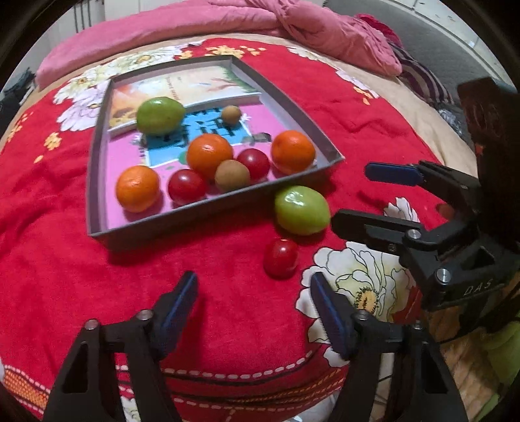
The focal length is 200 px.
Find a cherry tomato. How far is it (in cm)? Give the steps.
Location: (281, 258)
Edges: (278, 279), (282, 238)
Span in the image = √((282 − 278)² + (279 − 238)²) = 41 px
True span ≈ 3.1 cm
Depth = focal length × true span ÷ span in the image = 200 × 3.1 ÷ 41 = 15.1 cm
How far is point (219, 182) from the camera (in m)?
0.136
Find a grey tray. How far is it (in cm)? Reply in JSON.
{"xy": [97, 182], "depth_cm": 13.3}
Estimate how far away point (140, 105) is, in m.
0.153
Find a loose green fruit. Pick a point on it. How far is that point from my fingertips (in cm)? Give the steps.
Where the fingertips would meet: at (255, 274), depth ≈ 13.1 cm
Loose green fruit: at (301, 209), depth ≈ 14.9 cm
Ahead = object depth − fingertip depth = 14.9 − 13.1 = 1.8 cm
Right of the fingertips ≈ 3.4 cm
Down from the fingertips ≈ -4.4 cm
Straight-line distance = √(ahead² + right² + down²) = √(1.8² + 3.4² + (-4.4)²) = 5.8 cm
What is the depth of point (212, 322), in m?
0.126
